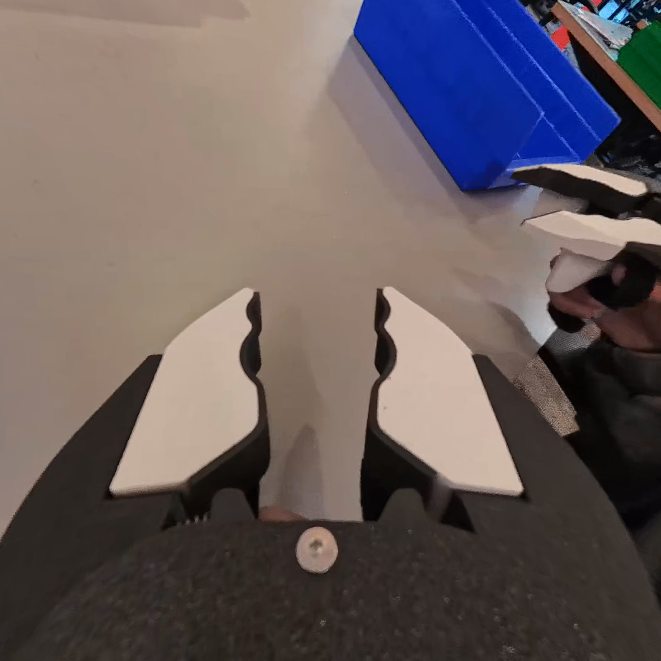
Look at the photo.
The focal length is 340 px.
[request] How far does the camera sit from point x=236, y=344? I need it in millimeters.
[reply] 95mm
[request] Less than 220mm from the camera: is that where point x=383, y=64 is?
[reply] no
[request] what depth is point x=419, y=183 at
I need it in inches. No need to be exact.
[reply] 14in
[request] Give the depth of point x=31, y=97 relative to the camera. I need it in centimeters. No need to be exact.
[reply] 20cm
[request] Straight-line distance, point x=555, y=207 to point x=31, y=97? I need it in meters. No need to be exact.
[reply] 0.38m
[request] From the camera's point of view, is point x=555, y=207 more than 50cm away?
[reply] no
